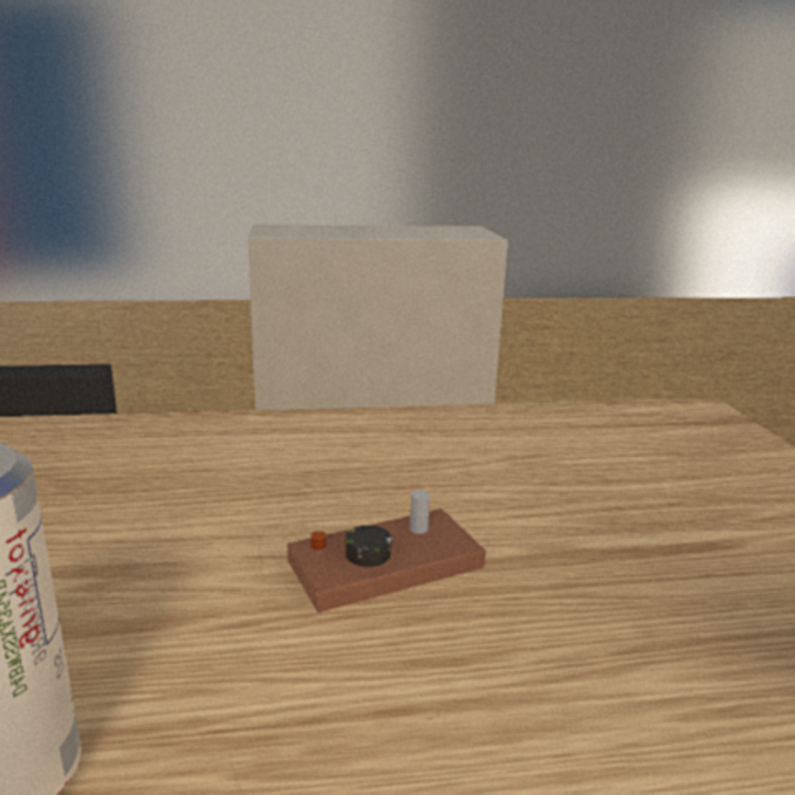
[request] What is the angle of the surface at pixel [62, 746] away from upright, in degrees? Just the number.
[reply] 0
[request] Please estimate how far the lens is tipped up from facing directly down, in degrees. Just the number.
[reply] 69
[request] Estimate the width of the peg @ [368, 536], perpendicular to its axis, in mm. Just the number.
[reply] 26
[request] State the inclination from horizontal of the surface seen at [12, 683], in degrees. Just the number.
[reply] 90
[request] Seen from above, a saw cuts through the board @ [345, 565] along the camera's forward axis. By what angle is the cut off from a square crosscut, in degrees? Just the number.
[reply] 26
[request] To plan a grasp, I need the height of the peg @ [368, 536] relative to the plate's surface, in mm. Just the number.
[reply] 11
